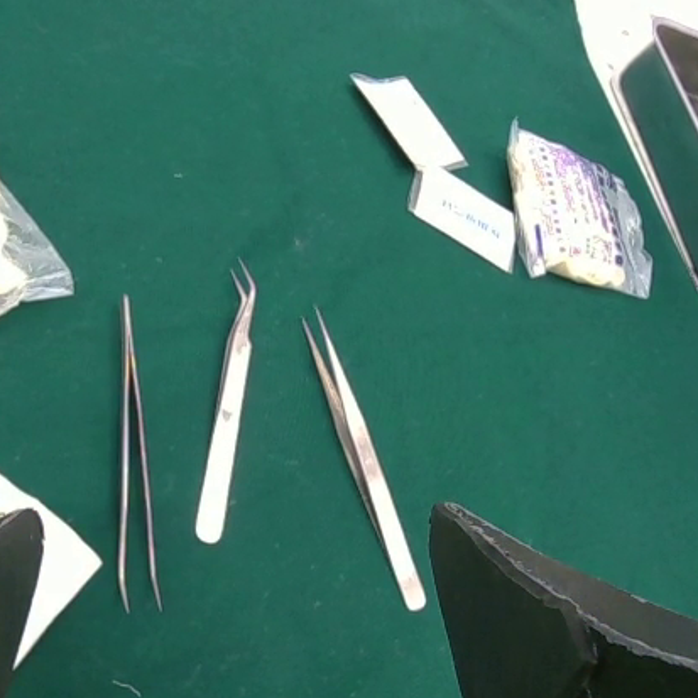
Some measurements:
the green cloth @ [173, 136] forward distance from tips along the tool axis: 0.220 m
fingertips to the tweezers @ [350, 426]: 0.141 m
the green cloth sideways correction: left by 0.037 m
